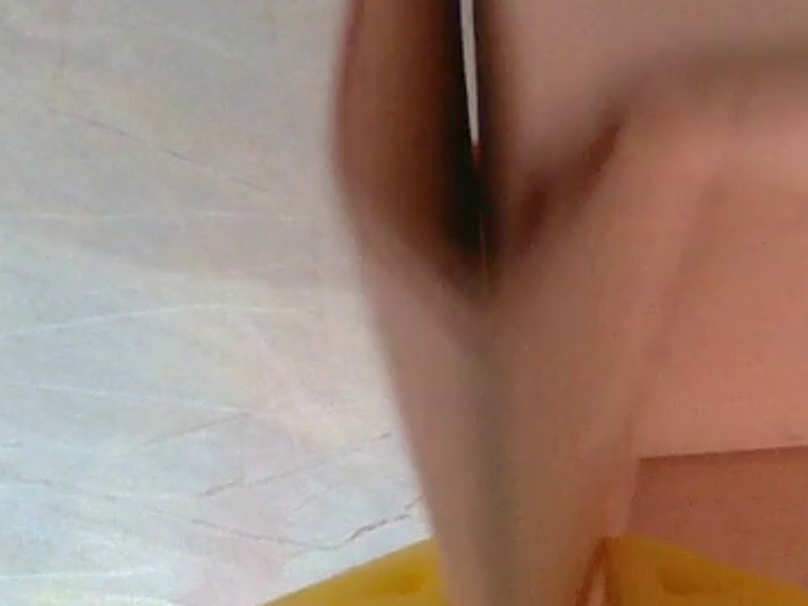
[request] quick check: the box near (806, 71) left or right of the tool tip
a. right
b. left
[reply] a.
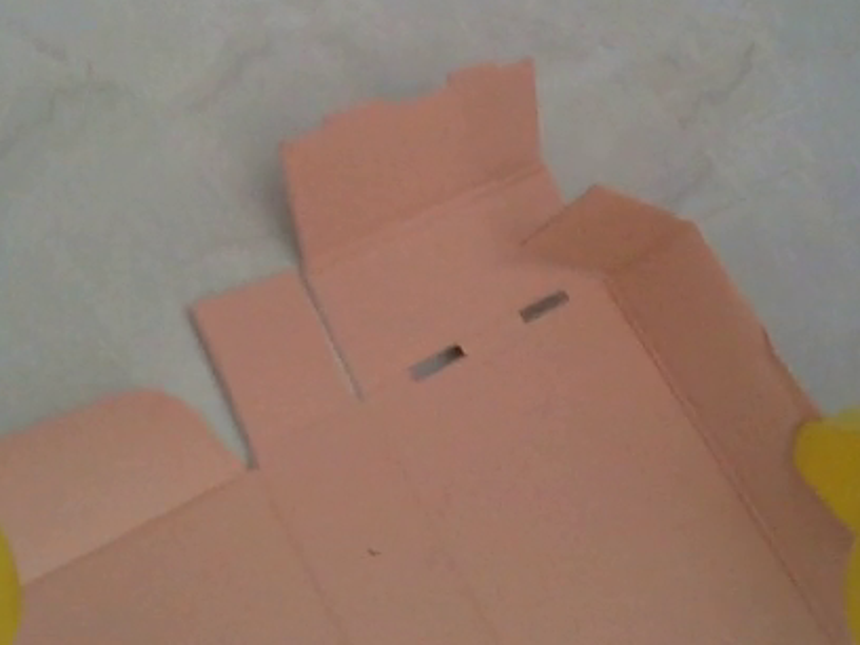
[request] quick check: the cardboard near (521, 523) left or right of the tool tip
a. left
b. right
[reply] b.
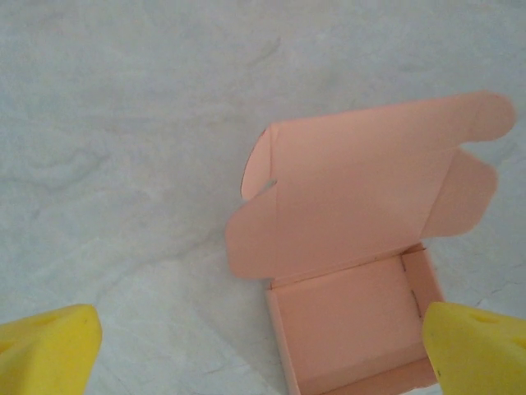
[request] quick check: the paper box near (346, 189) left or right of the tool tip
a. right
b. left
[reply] a.
